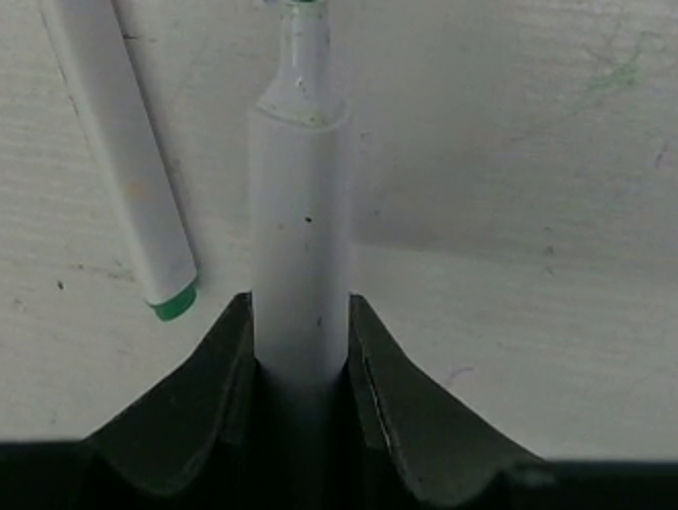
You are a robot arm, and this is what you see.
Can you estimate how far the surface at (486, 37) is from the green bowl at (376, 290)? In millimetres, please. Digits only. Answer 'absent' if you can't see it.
absent

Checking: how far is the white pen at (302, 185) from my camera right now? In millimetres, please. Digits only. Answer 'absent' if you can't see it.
100

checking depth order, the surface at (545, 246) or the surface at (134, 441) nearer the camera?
surface at (134, 441)

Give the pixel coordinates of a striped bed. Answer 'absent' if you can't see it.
absent

